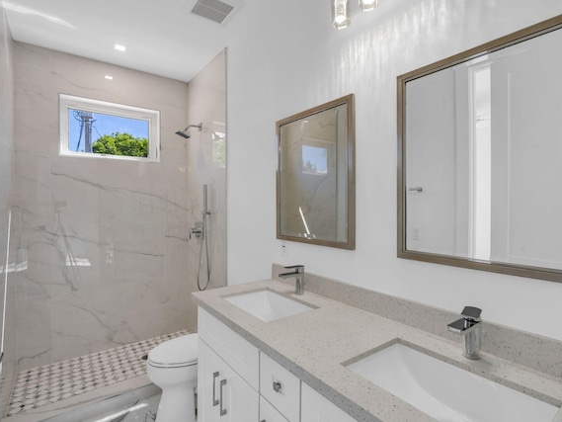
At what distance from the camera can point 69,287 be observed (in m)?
2.59

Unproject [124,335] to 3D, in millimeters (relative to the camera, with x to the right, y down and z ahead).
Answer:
(-1473, 1173, 2830)

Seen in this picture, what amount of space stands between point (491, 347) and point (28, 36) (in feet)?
11.2

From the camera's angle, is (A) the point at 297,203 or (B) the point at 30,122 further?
(B) the point at 30,122

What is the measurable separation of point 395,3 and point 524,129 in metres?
0.73

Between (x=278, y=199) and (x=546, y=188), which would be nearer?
(x=546, y=188)

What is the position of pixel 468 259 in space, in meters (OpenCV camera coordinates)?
(0.63, 0.16, 1.02)

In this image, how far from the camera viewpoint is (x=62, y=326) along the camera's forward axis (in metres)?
2.56

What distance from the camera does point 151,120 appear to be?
9.98ft

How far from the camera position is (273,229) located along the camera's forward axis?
1922 millimetres

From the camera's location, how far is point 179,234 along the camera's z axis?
10.3 ft

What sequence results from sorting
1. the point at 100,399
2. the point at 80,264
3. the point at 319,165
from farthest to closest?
1. the point at 80,264
2. the point at 100,399
3. the point at 319,165

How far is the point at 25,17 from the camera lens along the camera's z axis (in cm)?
205

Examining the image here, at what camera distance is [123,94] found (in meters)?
2.81

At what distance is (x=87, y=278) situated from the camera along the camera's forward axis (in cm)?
266

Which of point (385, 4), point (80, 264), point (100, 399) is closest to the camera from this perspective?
point (385, 4)

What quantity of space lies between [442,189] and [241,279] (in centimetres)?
152

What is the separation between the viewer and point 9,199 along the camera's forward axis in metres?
2.12

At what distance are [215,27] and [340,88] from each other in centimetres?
129

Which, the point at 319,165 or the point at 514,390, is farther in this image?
the point at 319,165

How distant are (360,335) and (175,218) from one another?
2479 mm

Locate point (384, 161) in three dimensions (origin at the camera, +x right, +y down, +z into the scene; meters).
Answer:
(0.44, -0.21, 1.28)

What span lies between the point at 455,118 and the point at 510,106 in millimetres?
159
